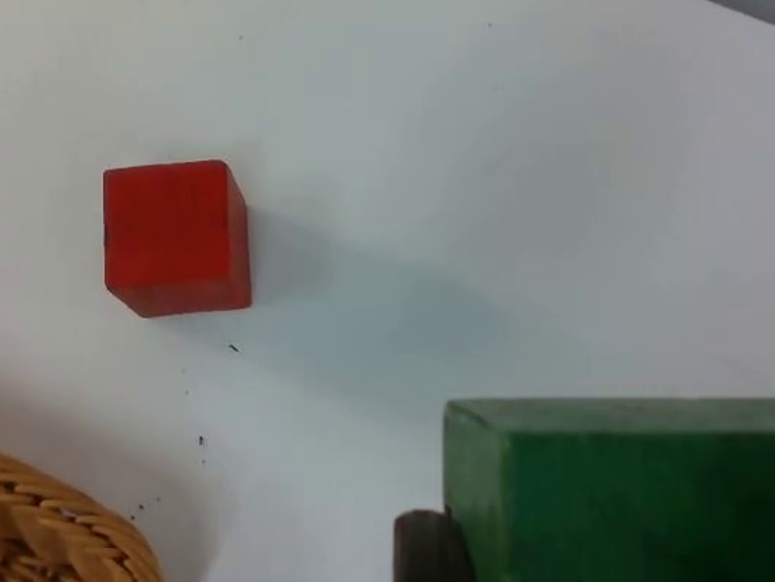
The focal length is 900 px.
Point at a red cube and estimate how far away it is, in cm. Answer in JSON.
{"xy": [174, 217], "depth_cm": 34.1}
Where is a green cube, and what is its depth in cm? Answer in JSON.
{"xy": [616, 519], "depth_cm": 8.2}
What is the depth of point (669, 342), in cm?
36.0
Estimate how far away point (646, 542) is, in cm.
8.2
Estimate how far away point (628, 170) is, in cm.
37.8
